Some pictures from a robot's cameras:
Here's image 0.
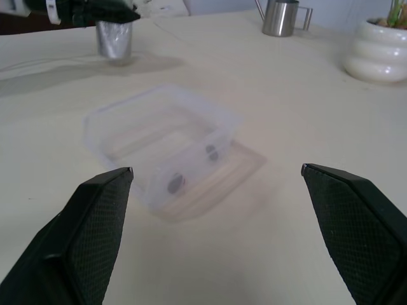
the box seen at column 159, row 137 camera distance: 0.276 metres.
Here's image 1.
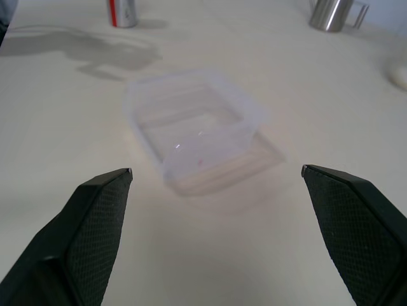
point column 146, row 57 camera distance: 0.381 metres.
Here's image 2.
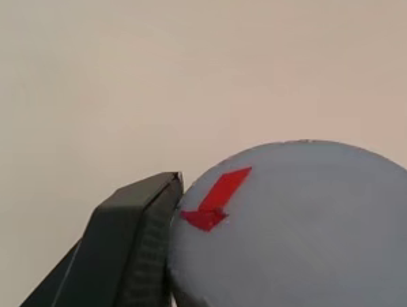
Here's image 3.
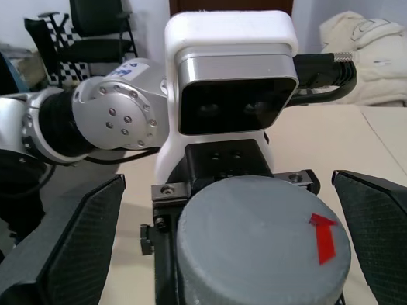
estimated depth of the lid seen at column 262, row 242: 0.076 metres.
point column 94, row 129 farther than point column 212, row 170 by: 0.091 metres.
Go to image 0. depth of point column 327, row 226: 0.085 metres.
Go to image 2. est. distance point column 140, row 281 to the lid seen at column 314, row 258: 0.025 metres.
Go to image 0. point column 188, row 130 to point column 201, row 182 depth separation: 0.057 metres.
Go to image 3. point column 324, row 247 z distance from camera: 0.078 metres.
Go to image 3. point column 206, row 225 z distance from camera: 0.079 metres.
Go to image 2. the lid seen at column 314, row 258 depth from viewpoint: 0.077 metres.
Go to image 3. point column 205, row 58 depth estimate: 0.100 metres.
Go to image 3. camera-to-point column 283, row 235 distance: 0.078 metres.
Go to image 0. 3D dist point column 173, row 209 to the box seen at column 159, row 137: 0.099 metres.
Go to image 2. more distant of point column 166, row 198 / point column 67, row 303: Point column 166, row 198.
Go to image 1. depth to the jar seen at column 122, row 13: 0.444 metres.
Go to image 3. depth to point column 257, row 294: 0.065 metres.
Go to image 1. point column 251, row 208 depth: 0.201 metres.
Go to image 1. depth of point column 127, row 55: 0.380 metres.
